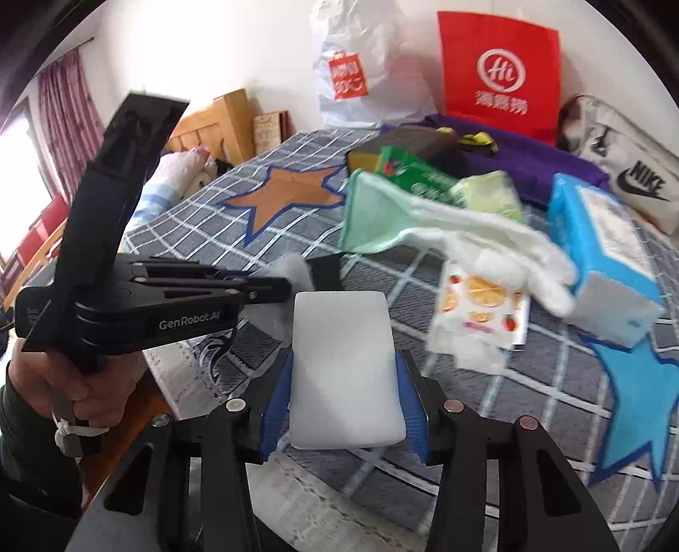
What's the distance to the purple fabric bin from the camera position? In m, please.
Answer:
0.308 meters
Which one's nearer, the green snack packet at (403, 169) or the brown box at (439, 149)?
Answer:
the green snack packet
